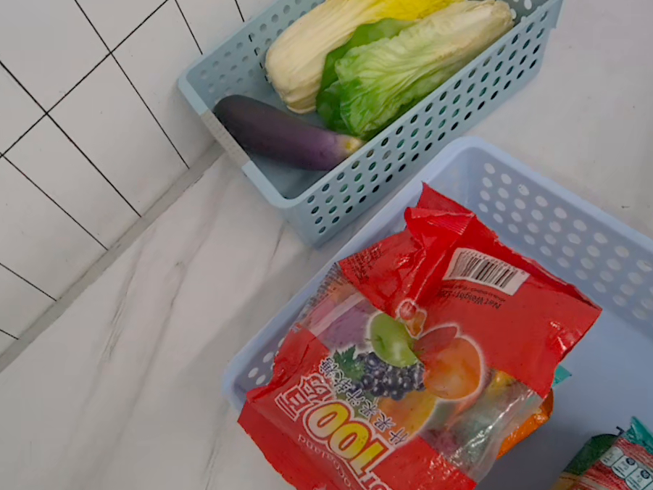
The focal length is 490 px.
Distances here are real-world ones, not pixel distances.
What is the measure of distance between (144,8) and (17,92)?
12.8cm

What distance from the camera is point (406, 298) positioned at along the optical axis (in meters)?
0.289

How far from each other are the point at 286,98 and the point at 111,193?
7.81 inches

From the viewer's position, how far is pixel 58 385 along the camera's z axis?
0.434m

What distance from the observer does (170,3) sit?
44.9 cm

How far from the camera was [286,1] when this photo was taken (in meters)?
0.494

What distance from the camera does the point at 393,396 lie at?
9.93 inches

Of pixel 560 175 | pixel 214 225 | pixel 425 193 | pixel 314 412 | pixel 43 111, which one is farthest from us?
pixel 214 225

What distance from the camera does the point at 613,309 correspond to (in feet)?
1.183

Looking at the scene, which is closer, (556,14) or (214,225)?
(556,14)

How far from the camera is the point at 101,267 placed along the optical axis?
19.57 inches

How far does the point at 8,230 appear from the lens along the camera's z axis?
0.422 meters

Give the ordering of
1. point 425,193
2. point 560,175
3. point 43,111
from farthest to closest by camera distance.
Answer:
1. point 560,175
2. point 43,111
3. point 425,193

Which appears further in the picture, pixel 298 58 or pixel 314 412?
pixel 298 58

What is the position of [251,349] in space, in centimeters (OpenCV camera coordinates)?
(-5.2, 6.8, 32.9)

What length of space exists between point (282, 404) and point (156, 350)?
0.216 m

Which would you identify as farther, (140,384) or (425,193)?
(140,384)

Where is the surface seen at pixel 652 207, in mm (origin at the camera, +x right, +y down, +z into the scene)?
(250, -24, 414)

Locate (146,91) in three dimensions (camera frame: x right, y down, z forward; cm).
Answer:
(-17.3, -13.4, 46.7)

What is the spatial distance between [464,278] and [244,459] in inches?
8.54

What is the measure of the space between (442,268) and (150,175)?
34.7 cm

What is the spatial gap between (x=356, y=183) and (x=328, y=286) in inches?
5.34

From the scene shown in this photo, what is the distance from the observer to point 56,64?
393 millimetres
